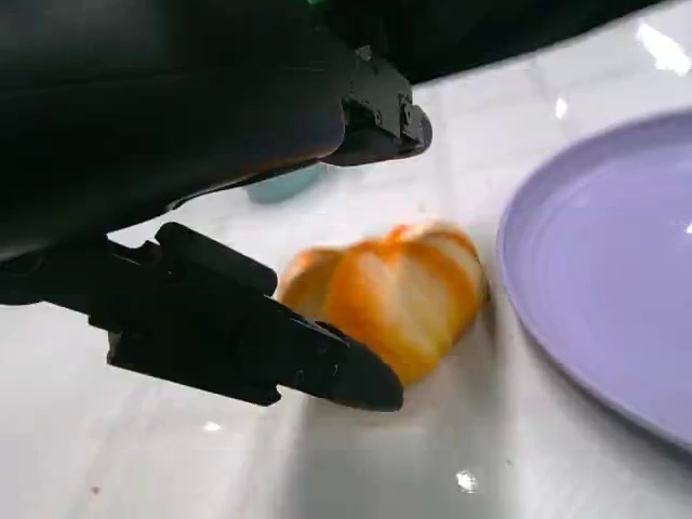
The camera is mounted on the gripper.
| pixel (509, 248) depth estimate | 0.197 m |
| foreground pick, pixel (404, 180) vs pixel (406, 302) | Pixel (406, 302) |
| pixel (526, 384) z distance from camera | 0.172 m |
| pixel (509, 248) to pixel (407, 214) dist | 0.094 m |
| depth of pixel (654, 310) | 0.173 m |
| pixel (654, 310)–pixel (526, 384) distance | 0.061 m |
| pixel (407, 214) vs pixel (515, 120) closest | Pixel (407, 214) |
